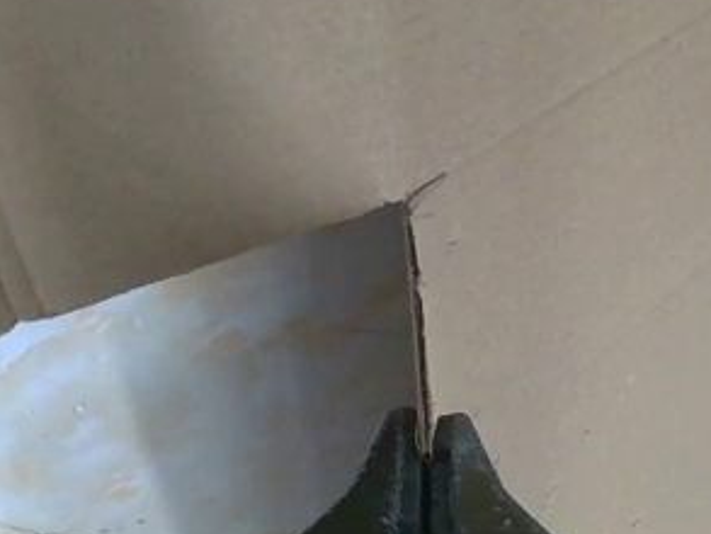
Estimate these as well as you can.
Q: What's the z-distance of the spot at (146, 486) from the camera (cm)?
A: 24.3 cm, roughly.
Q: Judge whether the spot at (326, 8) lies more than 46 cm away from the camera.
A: no
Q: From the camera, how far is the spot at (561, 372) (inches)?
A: 11.2 in or so.
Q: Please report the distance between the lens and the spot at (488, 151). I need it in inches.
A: Looks like 9.2 in.
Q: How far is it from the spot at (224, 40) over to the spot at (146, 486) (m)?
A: That's roughly 0.121 m.
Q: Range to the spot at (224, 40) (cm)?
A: Approximately 17.9 cm.
